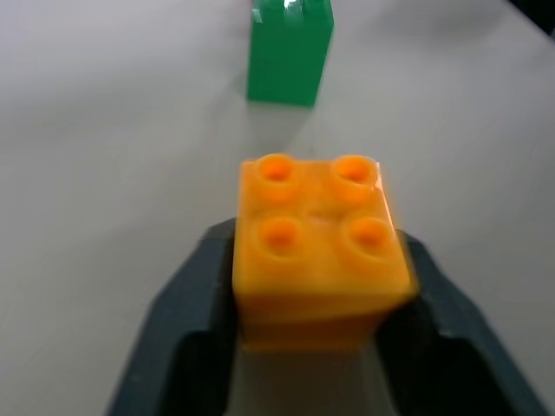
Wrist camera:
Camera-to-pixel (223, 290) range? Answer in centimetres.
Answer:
It's roughly 6.4 cm from the lens.
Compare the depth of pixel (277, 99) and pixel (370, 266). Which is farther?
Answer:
pixel (277, 99)
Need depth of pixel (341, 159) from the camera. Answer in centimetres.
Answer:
About 8.4 cm from the camera.
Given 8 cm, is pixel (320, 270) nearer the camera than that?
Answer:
yes
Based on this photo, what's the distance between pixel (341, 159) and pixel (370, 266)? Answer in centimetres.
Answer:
About 3.0 cm.
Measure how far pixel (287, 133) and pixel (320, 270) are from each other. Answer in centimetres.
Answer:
Straight line: 9.3 cm.
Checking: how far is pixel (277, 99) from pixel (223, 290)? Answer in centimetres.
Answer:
Best guess: 10.9 cm.
